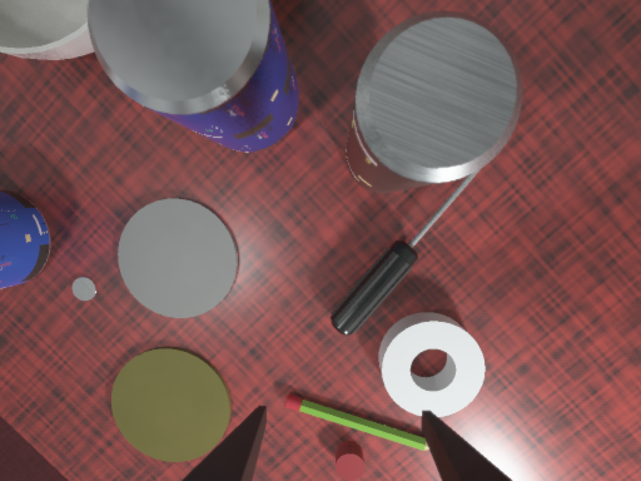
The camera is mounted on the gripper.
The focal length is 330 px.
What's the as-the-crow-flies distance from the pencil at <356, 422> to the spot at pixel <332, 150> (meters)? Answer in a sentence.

Going straight from the pencil at <356, 422> to the spot at pixel <332, 150> covers 0.205 m.

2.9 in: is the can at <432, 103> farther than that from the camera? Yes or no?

Yes

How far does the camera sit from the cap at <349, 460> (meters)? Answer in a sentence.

The z-distance from the camera to the cap at <349, 460> is 0.248 m.

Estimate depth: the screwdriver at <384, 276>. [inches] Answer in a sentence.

Looking through the camera, the screwdriver at <384, 276> is about 8.8 in away.

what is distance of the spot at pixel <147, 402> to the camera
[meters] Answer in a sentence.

The spot at pixel <147, 402> sits 0.262 m from the camera.

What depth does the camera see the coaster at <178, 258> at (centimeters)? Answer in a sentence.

In this image, the depth of the coaster at <178, 258> is roughly 24.7 cm.

